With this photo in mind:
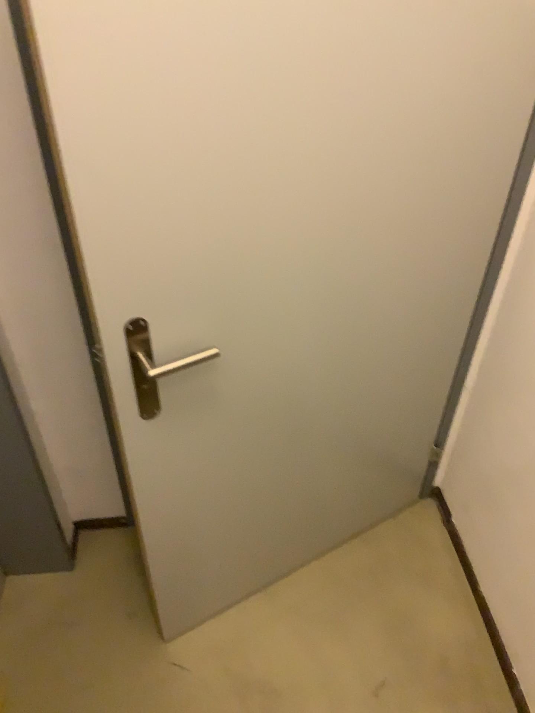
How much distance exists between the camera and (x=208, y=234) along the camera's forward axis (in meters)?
0.95

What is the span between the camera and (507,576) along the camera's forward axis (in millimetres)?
1541

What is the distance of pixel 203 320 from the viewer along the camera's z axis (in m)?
1.04

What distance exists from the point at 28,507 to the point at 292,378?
0.86 metres

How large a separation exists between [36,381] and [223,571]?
2.28ft

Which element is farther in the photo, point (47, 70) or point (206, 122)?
point (206, 122)

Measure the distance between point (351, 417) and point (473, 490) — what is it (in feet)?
1.60

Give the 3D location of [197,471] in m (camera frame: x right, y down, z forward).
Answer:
(-0.15, 0.26, 1.28)

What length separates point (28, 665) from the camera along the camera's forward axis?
1570 millimetres

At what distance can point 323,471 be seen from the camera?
156 centimetres

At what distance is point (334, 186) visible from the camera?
103cm

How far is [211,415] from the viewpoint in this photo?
1201 mm

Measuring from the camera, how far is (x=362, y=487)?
5.74 ft

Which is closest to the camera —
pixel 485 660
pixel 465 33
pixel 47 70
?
pixel 47 70

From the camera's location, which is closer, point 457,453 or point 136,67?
point 136,67

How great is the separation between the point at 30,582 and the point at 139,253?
1295 mm

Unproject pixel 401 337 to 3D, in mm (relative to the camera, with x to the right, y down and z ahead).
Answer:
(319, -28, 1407)

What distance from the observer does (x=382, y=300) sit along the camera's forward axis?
1.28m

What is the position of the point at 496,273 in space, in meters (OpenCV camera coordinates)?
(0.55, -0.18, 1.43)

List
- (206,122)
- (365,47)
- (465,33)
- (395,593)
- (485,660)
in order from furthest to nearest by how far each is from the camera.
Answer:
(395,593) > (485,660) > (465,33) > (365,47) > (206,122)

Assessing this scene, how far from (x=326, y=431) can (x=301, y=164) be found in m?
0.71

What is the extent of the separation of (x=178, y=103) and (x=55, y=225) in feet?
1.82

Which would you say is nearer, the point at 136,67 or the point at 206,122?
the point at 136,67
